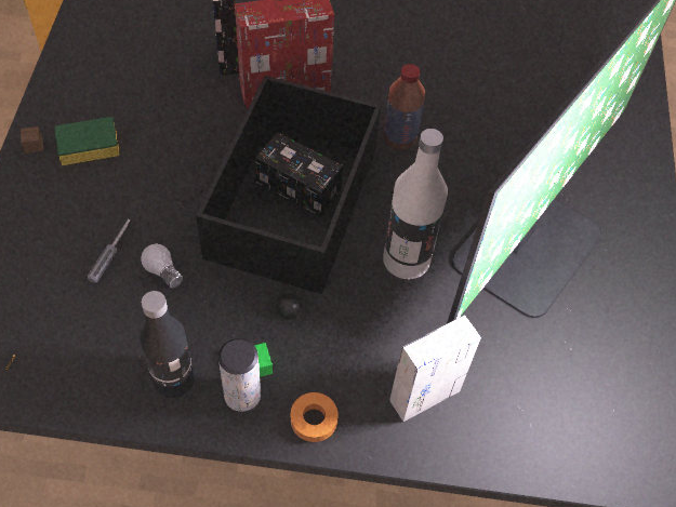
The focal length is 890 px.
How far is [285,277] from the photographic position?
1384 millimetres

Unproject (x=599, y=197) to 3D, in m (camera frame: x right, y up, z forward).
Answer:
(0.441, 0.095, 1.518)

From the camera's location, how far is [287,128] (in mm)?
1557

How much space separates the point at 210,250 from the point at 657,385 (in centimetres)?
70.1

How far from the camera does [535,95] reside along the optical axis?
1.637m

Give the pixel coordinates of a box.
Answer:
(433, 368)

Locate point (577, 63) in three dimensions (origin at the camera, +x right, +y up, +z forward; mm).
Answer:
(447, 357, 1685)

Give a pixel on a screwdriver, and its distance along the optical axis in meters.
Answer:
[106, 256], 1.389 meters

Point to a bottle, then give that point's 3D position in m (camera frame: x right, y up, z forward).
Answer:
(405, 109), at (0.110, 0.236, 1.469)

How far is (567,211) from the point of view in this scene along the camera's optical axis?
4.877ft

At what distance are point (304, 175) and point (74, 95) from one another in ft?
1.571

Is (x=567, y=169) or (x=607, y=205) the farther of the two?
(x=607, y=205)

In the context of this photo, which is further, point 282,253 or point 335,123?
point 335,123

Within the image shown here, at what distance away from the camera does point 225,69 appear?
1.620 meters

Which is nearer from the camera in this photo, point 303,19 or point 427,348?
point 427,348

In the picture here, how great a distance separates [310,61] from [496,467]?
73.7 cm

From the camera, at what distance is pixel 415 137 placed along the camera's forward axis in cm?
154.9

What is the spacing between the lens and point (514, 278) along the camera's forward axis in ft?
4.632

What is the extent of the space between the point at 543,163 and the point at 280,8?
562 millimetres

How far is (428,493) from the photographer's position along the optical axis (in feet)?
6.869
